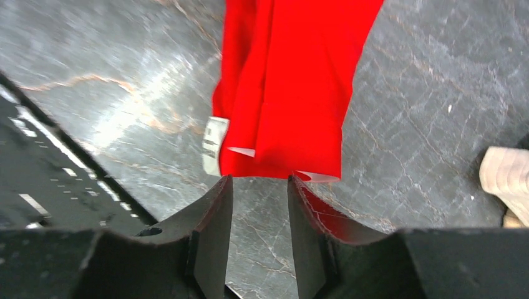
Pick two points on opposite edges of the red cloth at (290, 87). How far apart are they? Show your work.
Actual size ≈ 8.1 cm
Edge pixels: (218, 84), (351, 90)
Size in the image = √((351 - 218)² + (90 - 84)²) = 133 px
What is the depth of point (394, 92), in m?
0.210
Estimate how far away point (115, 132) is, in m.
0.179
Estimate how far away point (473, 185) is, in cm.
22.8
